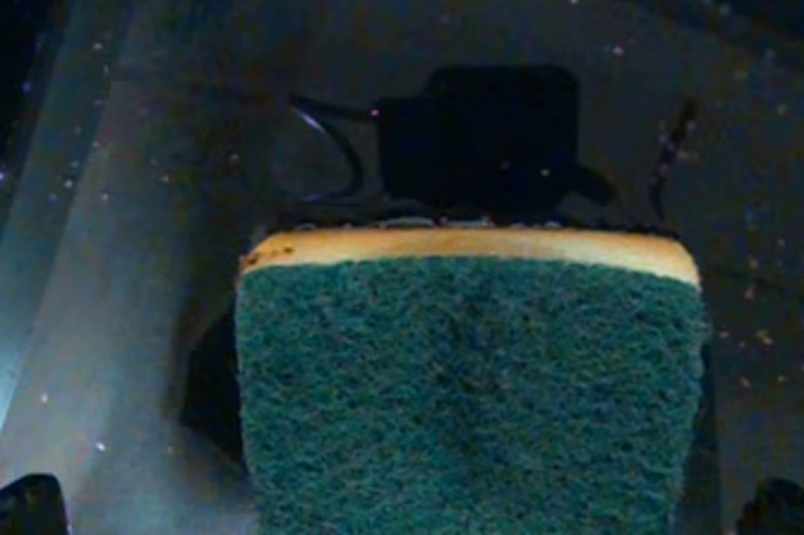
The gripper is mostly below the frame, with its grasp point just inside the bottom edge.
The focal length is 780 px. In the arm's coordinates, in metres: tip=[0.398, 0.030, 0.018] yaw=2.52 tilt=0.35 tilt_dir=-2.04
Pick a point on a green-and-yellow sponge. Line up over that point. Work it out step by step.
Green-and-yellow sponge: at (466, 437)
Going straight down, the gripper lands at: (396, 523)
Gap right in the image: about 0.008 m
Gap up in the image: about 0.011 m
Image right, in the arm's axes = (cos(yaw), sin(yaw)) = (cos(2.52), sin(2.52)) = (-0.813, 0.582)
Image up, in the arm's axes = (-sin(yaw), cos(yaw)) = (-0.582, -0.813)
Move = gap right * image right + gap up * image up = 0.008 * (-0.813, 0.582) + 0.011 * (-0.582, -0.813) = (-0.013, -0.004) m
Target = tip + move = (0.398, 0.030) + (-0.013, -0.004) = (0.385, 0.026) m
Length of the move = sqrt((-0.013)^2 + (-0.004)^2) = 0.014 m
Lined up before moving (within 0.02 m)? 0.014 < 0.02, so yes
